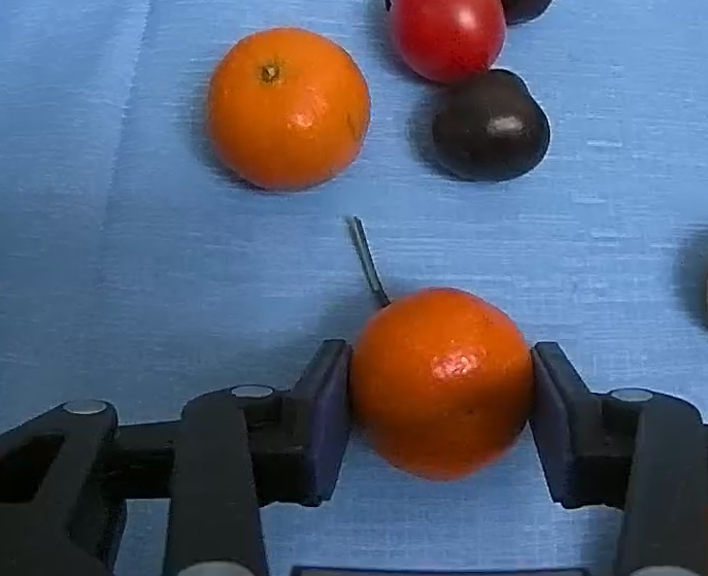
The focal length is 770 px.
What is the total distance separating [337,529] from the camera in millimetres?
166

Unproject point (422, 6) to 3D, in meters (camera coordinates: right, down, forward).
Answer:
(0.016, -0.069, 0.180)

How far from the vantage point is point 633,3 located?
0.20 metres

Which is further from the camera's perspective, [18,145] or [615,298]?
[18,145]

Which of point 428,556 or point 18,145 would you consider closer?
point 428,556

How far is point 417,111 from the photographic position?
0.20 meters

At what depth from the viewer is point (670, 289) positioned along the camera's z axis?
181 mm

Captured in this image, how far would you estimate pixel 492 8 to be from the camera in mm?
180

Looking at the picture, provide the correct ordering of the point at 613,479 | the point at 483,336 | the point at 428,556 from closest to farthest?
the point at 613,479, the point at 483,336, the point at 428,556

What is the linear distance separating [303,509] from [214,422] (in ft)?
0.26

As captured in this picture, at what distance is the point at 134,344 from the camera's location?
0.18 metres

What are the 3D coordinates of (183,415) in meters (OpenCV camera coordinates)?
(-0.023, 0.017, 0.099)

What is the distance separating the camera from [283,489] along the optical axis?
0.344 feet

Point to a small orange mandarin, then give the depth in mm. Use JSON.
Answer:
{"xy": [442, 380], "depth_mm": 133}

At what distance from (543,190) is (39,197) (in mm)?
134

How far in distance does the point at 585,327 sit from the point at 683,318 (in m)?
0.03

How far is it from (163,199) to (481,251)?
8.1 centimetres

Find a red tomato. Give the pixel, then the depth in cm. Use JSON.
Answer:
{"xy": [447, 20], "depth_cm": 17.9}

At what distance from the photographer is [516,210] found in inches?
7.39
